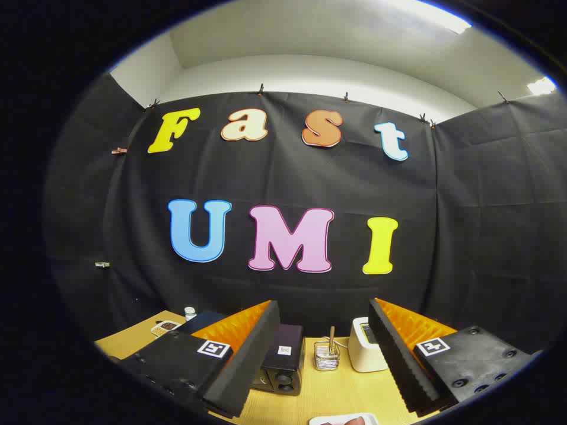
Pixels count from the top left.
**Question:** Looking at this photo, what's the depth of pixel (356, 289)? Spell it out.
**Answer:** Seventy-eight centimetres

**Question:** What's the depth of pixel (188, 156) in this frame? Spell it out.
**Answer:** Eighty-eight centimetres

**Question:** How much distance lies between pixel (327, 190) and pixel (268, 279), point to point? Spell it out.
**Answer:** Fifty-two centimetres

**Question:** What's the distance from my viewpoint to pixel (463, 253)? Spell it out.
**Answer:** Sixty-four centimetres

